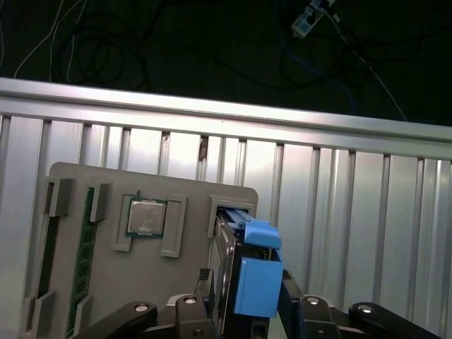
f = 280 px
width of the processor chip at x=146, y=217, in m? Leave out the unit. 0.032
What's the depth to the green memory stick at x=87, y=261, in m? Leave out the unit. 0.262
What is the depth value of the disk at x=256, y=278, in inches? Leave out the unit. 5.1
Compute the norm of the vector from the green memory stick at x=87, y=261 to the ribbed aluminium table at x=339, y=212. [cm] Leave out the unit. 25.9
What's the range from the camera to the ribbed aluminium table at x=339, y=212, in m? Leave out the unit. 0.298
